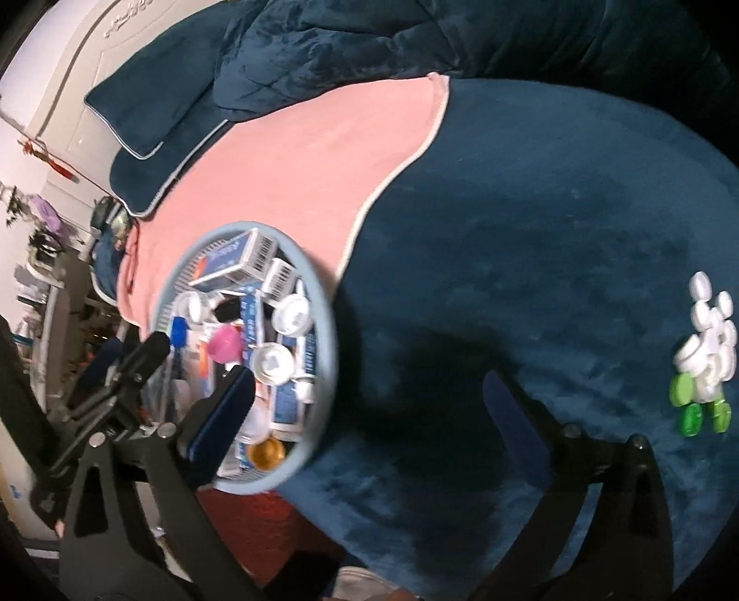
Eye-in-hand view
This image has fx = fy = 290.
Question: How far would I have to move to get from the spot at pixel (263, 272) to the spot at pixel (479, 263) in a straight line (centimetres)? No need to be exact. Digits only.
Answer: 18

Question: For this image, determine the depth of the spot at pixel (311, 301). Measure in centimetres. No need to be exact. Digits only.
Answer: 20

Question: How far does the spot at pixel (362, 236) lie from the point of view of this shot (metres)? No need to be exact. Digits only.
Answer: 0.28

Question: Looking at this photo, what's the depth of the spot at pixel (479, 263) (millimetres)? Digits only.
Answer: 230

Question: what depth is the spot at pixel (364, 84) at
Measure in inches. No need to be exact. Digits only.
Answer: 15

